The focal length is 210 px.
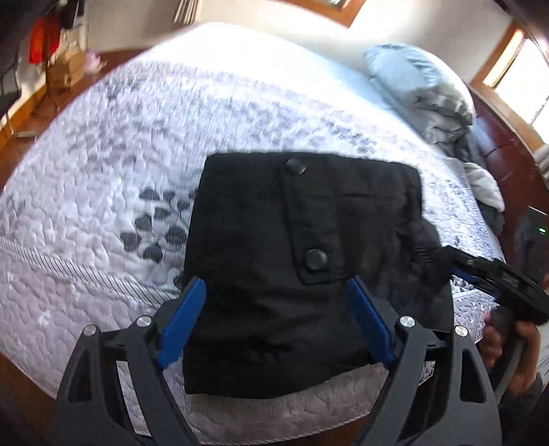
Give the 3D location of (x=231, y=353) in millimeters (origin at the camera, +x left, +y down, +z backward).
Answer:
(31, 87, -126)

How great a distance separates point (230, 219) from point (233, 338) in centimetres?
9.3

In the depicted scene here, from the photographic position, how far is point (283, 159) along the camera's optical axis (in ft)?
0.667

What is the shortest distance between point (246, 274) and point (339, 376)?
0.165 metres

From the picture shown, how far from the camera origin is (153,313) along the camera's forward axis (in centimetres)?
16.0

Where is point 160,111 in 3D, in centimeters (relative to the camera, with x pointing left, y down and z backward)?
(20.4, -20.4, -29.1)

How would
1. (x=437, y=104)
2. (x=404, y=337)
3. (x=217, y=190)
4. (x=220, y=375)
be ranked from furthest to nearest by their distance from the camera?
(x=437, y=104) > (x=217, y=190) > (x=220, y=375) > (x=404, y=337)

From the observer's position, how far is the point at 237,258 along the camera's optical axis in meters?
0.156

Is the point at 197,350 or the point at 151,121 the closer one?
the point at 197,350

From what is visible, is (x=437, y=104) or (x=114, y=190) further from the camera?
(x=437, y=104)

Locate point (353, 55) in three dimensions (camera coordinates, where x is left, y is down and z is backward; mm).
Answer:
(-647, -1435, -1239)

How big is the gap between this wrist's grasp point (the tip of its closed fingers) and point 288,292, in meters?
0.024

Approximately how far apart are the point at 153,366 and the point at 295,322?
109 millimetres

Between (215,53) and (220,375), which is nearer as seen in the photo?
(220,375)

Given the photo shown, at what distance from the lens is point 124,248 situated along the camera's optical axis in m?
0.171

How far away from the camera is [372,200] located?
0.199m

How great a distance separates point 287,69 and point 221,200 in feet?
2.497

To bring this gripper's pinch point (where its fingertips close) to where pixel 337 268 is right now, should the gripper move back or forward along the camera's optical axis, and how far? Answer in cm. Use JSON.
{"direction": "forward", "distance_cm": 3.1}

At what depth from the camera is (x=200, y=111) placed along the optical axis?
0.324 m

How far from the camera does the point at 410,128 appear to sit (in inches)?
32.39

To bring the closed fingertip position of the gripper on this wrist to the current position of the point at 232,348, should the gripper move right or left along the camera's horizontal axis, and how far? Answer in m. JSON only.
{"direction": "left", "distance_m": 0.030}

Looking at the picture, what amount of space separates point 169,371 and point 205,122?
0.349 metres

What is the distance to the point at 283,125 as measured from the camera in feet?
1.277

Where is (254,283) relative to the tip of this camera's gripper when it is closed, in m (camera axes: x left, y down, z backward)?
(0.015, 0.005, -0.017)

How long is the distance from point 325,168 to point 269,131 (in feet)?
0.658

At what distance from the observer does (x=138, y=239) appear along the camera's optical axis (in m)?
0.181

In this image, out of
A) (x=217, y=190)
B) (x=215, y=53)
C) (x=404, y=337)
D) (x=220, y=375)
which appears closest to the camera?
(x=404, y=337)
